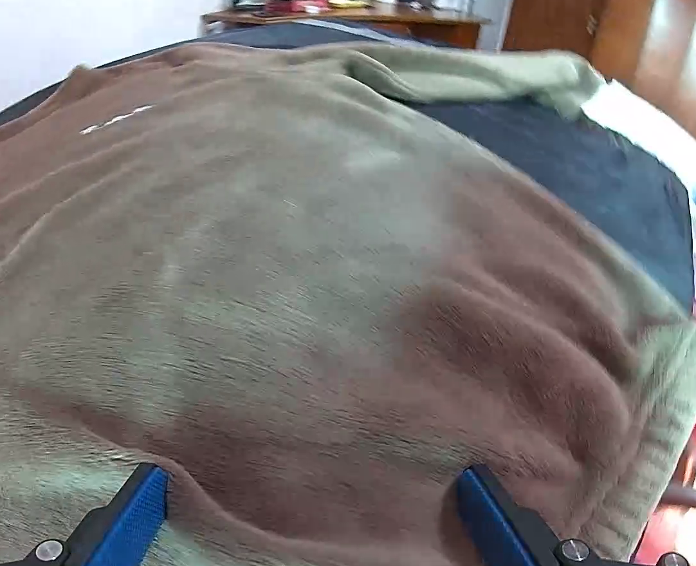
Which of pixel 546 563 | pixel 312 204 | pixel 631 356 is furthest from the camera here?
pixel 312 204

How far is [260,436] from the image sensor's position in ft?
0.384

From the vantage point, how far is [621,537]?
98 mm

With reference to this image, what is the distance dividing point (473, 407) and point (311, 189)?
13.2cm

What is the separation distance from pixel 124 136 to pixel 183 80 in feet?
0.369

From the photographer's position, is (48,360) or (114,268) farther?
(114,268)

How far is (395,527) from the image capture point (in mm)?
102

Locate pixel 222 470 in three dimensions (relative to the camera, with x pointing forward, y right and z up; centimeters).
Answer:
(10.9, -3.8, -5.7)

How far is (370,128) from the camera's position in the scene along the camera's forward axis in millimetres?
256

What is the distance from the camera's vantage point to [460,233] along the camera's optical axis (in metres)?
0.191

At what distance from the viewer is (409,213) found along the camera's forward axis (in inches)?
7.80

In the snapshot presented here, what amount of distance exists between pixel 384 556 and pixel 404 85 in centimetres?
35.0

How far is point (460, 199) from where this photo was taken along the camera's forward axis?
0.691 ft

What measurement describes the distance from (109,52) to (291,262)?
5.237 feet

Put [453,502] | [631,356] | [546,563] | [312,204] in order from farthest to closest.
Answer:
[312,204] > [631,356] > [453,502] > [546,563]

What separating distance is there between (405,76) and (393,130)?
0.132m

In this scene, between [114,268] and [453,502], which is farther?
[114,268]

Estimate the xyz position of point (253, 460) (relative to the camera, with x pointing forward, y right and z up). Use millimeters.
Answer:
(112, -29, -54)

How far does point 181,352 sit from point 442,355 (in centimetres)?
9.5

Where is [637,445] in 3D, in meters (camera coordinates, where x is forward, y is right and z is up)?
(0.120, 0.118, -0.057)

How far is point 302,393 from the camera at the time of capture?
127 millimetres

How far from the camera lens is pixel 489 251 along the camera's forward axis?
0.184 m
